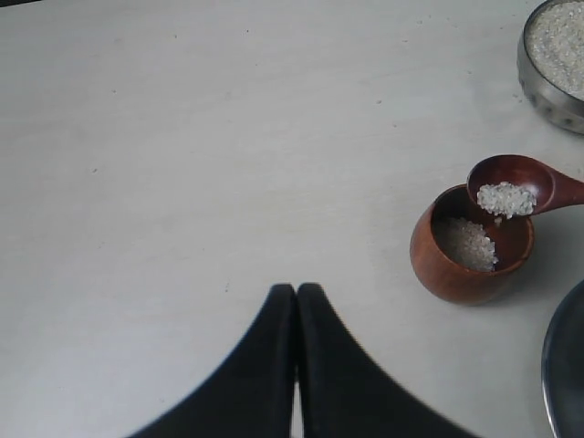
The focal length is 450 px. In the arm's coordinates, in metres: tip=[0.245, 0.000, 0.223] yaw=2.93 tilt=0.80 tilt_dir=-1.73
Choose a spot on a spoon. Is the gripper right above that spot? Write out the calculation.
Spoon: pixel (557, 191)
Where the gripper would land: (308, 378)
Offset right in the picture ≈ 0.156 m
Offset up in the picture ≈ 0.102 m
Picture right, in the arm's axes = (cos(yaw), sin(yaw)) = (cos(2.93), sin(2.93)) = (-0.978, 0.210)
Picture up, in the arm's axes = (-sin(yaw), cos(yaw)) = (-0.210, -0.978)
Move = offset right × picture right + offset up × picture up = 0.156 × (-0.978, 0.210) + 0.102 × (-0.210, -0.978) = (-0.174, -0.067) m
Target = tip + move = (0.245, 0.000) + (-0.174, -0.067) = (0.071, -0.067) m
Length of the move = √((-0.174)² + (-0.067)²) = 0.186 m
Lined up (within 0.02 m)? 0.186 ≥ 0.02, so no
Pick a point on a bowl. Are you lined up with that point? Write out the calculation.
Bowl: pixel (454, 283)
Where the gripper would land: (308, 378)
Offset right in the picture ≈ 0.100 m
Offset up in the picture ≈ 0.055 m
Picture right, in the arm's axes = (cos(yaw), sin(yaw)) = (cos(2.93), sin(2.93)) = (-0.978, 0.210)
Picture up, in the arm's axes = (-sin(yaw), cos(yaw)) = (-0.210, -0.978)
Move = offset right × picture right + offset up × picture up = 0.100 × (-0.978, 0.210) + 0.055 × (-0.210, -0.978) = (-0.109, -0.033) m
Target = tip + move = (0.245, 0.000) + (-0.109, -0.033) = (0.136, -0.033) m
Length of the move = √((-0.109)² + (-0.033)²) = 0.114 m
Lined up (within 0.02 m)? 0.114 ≥ 0.02, so no
